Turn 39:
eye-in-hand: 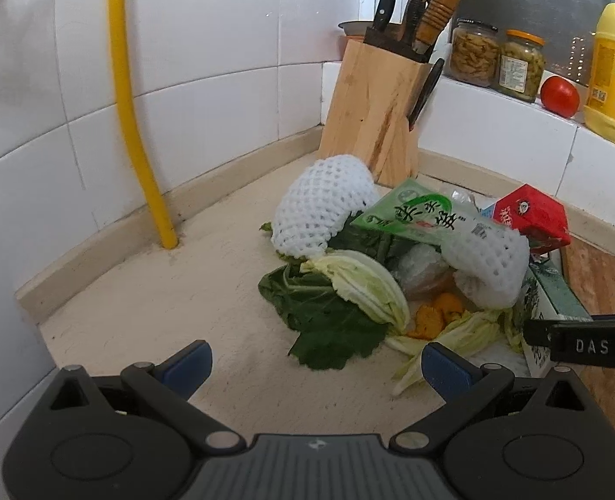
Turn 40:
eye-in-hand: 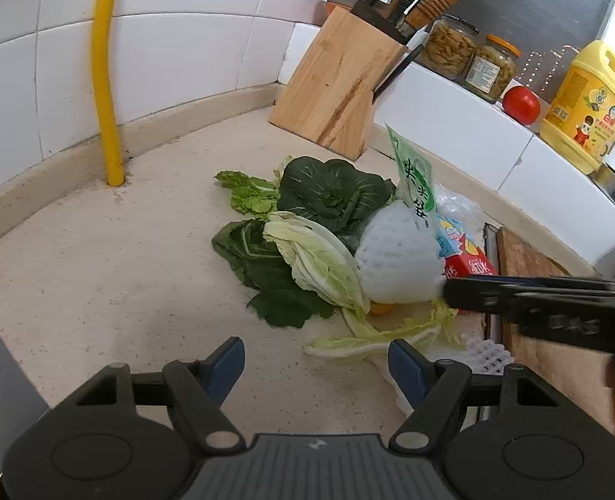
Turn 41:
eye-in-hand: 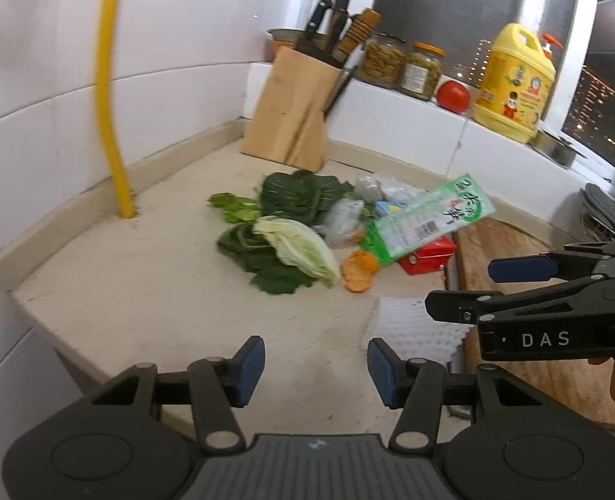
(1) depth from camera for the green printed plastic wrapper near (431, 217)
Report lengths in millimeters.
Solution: 353
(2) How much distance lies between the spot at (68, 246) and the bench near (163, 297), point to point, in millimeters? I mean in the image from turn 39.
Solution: 127
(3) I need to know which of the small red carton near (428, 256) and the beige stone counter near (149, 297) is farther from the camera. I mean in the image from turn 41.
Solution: small red carton
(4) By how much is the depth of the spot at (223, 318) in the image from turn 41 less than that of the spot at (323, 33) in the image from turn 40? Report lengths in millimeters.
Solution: 106
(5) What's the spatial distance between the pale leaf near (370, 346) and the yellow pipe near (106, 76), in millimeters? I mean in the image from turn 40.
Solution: 332
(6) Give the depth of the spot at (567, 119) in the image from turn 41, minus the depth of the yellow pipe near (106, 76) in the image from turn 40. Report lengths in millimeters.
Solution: 289
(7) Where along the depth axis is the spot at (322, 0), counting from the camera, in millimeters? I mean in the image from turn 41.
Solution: 413
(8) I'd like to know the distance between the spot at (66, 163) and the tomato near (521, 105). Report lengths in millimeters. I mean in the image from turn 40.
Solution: 627
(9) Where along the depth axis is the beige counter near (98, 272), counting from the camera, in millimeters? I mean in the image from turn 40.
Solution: 213
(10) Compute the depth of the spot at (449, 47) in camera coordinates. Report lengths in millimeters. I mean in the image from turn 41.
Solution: 557
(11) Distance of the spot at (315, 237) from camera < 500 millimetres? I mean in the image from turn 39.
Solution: yes
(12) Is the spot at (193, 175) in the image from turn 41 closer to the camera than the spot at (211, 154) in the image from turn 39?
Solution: no
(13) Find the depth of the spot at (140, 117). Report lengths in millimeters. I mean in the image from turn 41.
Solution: 376
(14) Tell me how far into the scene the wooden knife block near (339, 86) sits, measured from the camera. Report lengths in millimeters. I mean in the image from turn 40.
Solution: 414
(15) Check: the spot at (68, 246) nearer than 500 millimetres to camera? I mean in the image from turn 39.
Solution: yes
